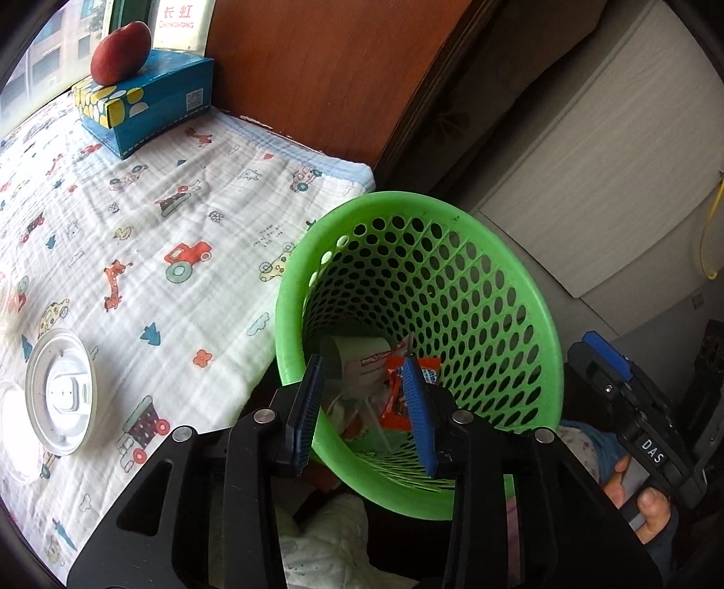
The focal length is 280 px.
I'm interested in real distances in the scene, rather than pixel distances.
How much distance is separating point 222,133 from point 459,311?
0.379 m

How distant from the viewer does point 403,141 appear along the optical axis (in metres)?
0.288

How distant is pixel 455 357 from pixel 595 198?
426mm

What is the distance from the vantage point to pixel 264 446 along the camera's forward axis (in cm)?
6.1

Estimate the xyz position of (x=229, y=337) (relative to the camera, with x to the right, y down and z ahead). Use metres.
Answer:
(-0.095, 0.031, 0.178)

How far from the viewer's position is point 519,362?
0.868 feet

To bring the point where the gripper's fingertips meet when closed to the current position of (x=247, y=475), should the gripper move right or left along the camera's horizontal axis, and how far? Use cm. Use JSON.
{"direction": "left", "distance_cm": 2.5}

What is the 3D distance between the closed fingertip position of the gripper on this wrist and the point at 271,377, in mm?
95

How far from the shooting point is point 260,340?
18.4cm

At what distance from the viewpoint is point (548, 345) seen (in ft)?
0.780

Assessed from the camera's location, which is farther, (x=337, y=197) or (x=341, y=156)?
(x=341, y=156)

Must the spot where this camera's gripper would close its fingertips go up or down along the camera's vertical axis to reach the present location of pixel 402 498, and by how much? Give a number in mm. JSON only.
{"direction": "down", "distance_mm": 76}

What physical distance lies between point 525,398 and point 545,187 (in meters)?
0.410

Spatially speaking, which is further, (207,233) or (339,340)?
(339,340)

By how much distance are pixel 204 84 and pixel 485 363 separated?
51.2cm

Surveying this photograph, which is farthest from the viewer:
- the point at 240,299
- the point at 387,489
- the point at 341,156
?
the point at 341,156

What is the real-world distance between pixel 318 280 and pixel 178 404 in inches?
5.85

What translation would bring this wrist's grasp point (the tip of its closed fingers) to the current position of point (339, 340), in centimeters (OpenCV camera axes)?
(-3.2, 2.5, 22.2)

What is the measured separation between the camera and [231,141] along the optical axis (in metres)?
0.276

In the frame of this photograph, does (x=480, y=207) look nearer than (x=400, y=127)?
No

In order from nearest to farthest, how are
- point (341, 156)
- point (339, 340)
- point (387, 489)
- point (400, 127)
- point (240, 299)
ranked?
point (387, 489) < point (240, 299) < point (400, 127) < point (341, 156) < point (339, 340)

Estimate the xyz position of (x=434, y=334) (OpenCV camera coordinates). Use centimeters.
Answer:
(9.7, 5.7, 37.7)

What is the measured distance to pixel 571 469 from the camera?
0.048 metres

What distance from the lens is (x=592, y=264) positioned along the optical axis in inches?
18.95

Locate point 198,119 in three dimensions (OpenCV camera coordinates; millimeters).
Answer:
(-226, -235, 276)

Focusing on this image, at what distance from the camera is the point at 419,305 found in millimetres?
368

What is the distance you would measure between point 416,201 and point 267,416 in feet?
0.749
